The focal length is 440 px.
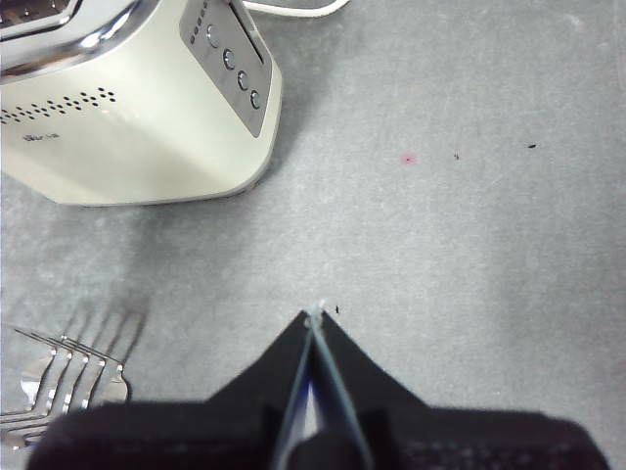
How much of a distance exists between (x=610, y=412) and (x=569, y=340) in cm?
4.3

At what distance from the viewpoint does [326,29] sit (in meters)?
0.438

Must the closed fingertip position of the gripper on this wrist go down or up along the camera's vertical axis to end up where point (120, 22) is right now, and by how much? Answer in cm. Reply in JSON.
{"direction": "up", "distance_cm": 13.8}

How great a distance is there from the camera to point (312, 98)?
0.408m

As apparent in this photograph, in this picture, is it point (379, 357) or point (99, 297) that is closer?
point (379, 357)

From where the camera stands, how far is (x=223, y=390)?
0.279 ft

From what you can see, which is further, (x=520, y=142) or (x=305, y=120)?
(x=305, y=120)

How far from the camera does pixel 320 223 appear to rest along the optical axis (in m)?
0.351

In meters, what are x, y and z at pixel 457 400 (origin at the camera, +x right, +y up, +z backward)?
(0.083, -0.102, -0.270)

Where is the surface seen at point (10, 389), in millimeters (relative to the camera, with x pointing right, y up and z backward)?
(-267, -134, -379)

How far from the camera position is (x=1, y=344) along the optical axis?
0.403 metres

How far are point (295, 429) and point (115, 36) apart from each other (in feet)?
0.745

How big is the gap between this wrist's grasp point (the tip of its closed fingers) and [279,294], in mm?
207

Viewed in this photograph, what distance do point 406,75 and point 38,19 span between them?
0.889 feet

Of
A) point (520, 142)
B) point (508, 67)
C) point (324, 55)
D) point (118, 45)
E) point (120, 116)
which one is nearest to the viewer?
point (118, 45)

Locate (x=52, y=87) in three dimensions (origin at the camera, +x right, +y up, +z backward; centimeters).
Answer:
(-15.3, 8.3, -25.2)

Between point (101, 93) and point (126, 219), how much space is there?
183mm

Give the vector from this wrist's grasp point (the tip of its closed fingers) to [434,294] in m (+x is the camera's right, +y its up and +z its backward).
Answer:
(0.078, -0.015, -0.167)

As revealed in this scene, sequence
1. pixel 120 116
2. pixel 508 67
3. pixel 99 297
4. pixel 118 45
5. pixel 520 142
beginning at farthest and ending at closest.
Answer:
pixel 99 297 → pixel 508 67 → pixel 520 142 → pixel 120 116 → pixel 118 45

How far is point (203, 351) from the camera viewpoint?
0.338 m

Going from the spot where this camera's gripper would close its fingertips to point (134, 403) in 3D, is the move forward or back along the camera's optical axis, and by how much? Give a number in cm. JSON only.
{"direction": "back", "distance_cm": 7.6}

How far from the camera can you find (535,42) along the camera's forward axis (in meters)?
0.356

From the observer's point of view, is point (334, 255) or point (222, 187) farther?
point (222, 187)

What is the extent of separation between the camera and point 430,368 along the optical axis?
0.925ft

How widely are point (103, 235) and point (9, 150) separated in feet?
0.375

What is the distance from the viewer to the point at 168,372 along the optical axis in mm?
340

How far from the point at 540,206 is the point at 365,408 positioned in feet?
0.891
